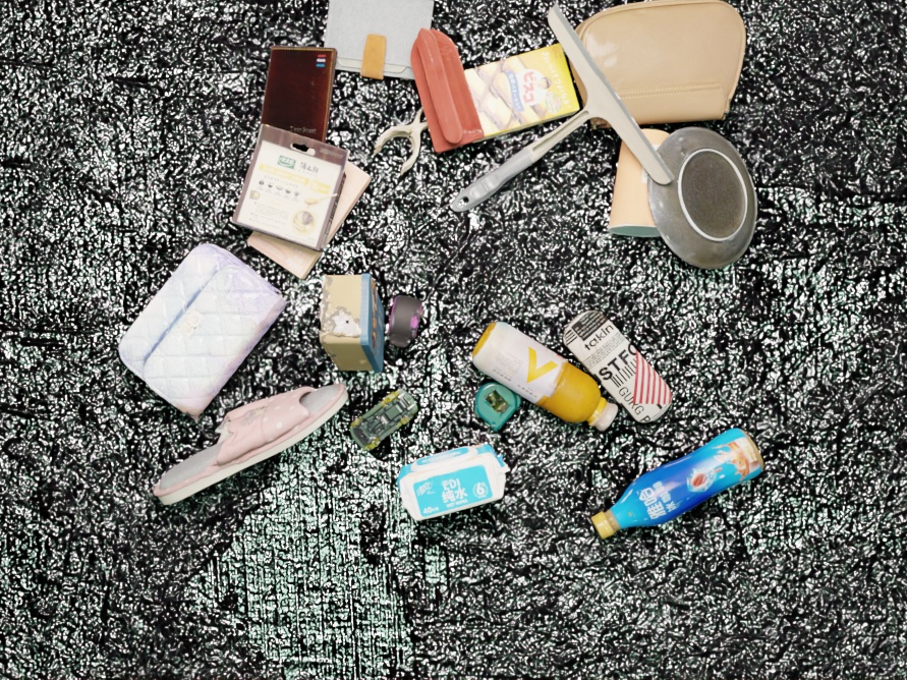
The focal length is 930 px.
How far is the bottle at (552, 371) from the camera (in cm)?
116.5
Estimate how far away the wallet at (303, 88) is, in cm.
116.9
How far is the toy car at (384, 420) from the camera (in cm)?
118.3
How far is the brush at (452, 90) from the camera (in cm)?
112.8
